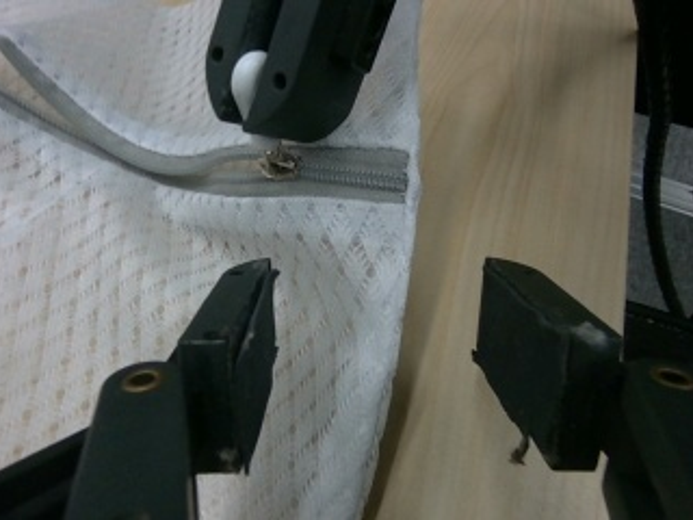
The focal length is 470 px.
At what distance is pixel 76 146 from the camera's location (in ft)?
0.51

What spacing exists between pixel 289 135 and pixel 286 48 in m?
0.02

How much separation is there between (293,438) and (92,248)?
8.1 centimetres

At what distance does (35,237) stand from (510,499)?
0.15 m

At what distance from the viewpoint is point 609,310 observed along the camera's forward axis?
0.15m

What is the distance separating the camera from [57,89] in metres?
0.16

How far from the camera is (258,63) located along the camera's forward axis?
87mm

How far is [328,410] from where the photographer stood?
0.396ft

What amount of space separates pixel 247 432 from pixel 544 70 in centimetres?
20.4

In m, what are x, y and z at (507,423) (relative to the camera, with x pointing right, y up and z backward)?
(0.043, -0.043, -0.124)

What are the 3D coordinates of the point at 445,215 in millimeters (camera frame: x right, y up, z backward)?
(33, 15, -159)

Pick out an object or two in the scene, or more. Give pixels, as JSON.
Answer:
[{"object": "metal slider", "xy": [280, 163]}]

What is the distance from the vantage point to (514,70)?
8.13 inches

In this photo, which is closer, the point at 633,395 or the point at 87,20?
the point at 633,395

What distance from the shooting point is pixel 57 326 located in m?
0.12

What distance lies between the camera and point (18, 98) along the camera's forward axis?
16.3 centimetres

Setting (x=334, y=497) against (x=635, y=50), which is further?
(x=635, y=50)

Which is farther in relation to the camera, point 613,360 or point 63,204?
point 63,204
